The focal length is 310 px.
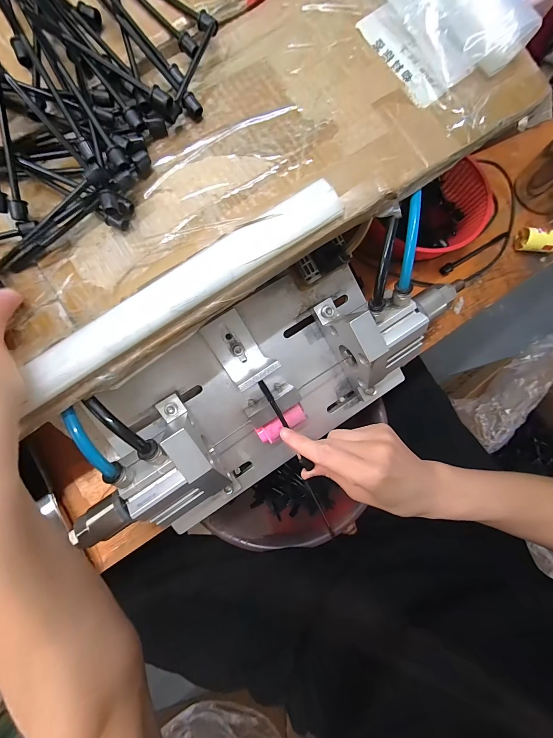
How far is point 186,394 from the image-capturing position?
284mm

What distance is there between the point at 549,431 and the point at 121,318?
1090 millimetres

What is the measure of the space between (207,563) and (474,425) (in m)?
0.550

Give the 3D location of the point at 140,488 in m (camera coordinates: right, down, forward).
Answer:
(-0.100, 0.087, 0.227)

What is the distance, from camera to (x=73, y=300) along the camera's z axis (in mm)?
206

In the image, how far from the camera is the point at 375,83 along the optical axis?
0.232 meters

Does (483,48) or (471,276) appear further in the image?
(471,276)

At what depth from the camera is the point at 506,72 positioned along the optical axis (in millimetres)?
241

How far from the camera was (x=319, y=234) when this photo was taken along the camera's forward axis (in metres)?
0.214

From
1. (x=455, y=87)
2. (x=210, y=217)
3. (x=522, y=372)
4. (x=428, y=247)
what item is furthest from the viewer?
(x=522, y=372)

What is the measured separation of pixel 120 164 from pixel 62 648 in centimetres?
29.1

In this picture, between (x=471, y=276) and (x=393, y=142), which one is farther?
(x=471, y=276)

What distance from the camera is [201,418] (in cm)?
28.8

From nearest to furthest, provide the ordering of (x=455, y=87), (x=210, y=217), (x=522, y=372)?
(x=210, y=217), (x=455, y=87), (x=522, y=372)

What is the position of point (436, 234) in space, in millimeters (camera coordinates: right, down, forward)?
(182, -154, 354)

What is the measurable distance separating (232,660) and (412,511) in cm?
35.7

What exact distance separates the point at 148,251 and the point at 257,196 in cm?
8.4

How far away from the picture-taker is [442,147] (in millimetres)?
229

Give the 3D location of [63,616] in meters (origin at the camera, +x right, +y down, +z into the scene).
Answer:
(-0.124, 0.143, 0.179)

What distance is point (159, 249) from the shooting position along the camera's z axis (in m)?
0.212

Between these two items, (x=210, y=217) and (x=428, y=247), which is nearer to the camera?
(x=210, y=217)

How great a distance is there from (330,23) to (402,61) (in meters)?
0.062

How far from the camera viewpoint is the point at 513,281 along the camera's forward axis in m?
0.369
